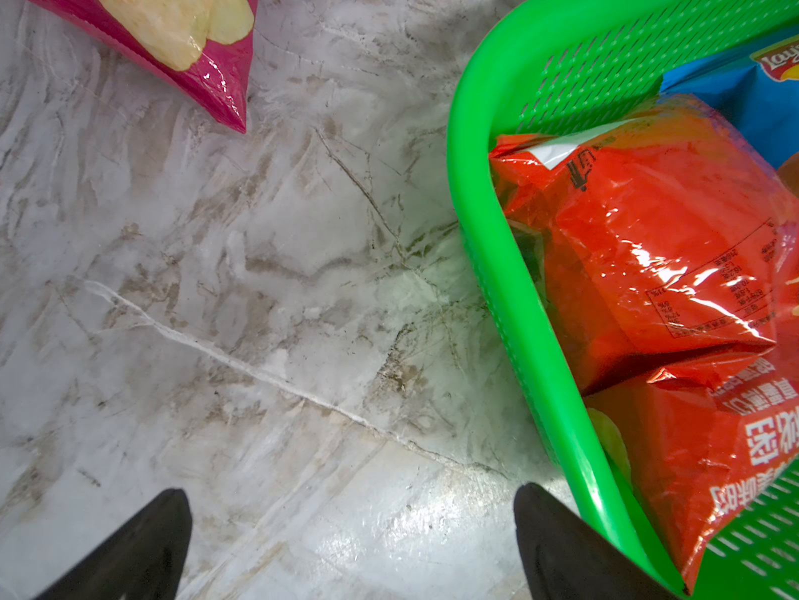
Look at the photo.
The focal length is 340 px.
Across and up/down, how far is the red chip bag located at (687, 269) from where the TCP is pointing? No need to be exact.
Right: 13 cm; up: 4 cm.
Find the depth of the green basket located at (571, 61). No need to be exact.
15 cm.
Where does the pink bag located at (214, 80) sit, left or right, with respect to the gripper?
Left.
left/right + up/down from the gripper axis to the green basket located at (571, 61)
No need to be exact.
Right: 10 cm; up: 11 cm.
Looking down the gripper's axis, how far ahead of the tips is the pink bag located at (214, 80)? No need to be exact.
16 cm.
